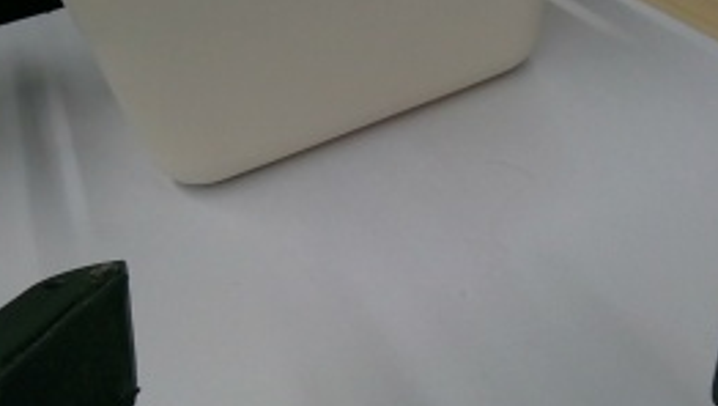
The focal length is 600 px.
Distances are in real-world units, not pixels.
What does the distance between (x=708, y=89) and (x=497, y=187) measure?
0.148 m

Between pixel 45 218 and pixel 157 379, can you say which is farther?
pixel 45 218

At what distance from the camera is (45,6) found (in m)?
0.514

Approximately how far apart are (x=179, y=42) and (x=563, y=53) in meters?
0.242

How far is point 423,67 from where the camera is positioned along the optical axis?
32.6cm

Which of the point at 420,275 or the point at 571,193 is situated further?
the point at 571,193

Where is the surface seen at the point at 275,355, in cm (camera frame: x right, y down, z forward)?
(-3.5, 6.4, 24.6)

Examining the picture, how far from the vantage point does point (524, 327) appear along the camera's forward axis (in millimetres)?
244

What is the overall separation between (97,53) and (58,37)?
0.242 metres

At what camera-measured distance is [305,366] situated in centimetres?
24.1

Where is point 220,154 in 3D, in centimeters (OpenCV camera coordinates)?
(-7.1, -2.4, 30.7)

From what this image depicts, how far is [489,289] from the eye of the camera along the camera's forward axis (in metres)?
0.260

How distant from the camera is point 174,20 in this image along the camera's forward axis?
250mm

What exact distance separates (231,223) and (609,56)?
0.834ft

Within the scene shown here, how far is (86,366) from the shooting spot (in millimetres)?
75

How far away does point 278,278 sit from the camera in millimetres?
276

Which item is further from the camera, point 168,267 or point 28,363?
point 168,267
